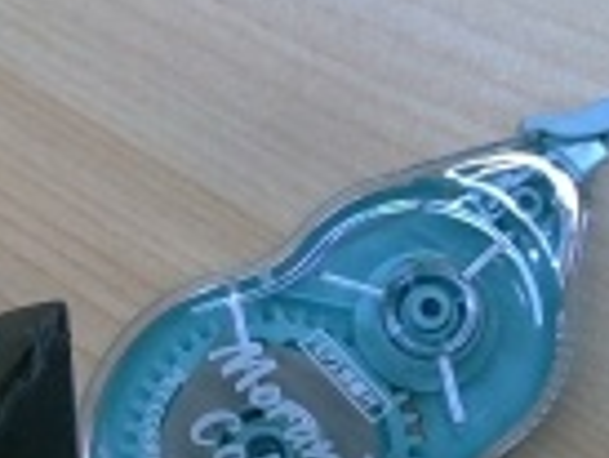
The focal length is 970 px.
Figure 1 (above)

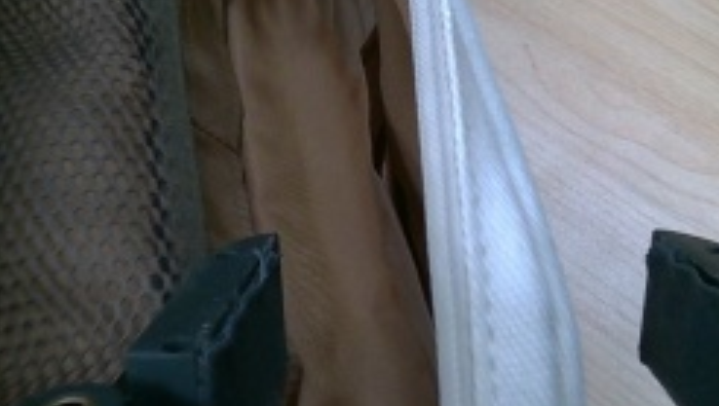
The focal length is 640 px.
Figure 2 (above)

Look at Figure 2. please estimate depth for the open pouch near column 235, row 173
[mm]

201 millimetres.

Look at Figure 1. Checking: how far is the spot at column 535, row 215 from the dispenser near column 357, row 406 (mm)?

My estimate is 37 millimetres.

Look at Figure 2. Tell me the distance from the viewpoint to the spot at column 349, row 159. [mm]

That's 194 millimetres.

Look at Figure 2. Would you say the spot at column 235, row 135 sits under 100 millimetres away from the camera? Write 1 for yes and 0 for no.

0

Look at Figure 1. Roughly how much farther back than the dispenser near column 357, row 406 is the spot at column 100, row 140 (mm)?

It's 22 millimetres deeper.

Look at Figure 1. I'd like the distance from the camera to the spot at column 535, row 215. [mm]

It's about 134 millimetres away.

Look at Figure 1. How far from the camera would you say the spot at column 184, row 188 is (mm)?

That's 145 millimetres.

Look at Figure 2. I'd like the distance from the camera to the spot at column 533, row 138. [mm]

That's 194 millimetres.

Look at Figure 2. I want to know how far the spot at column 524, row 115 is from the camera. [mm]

Looks like 197 millimetres.

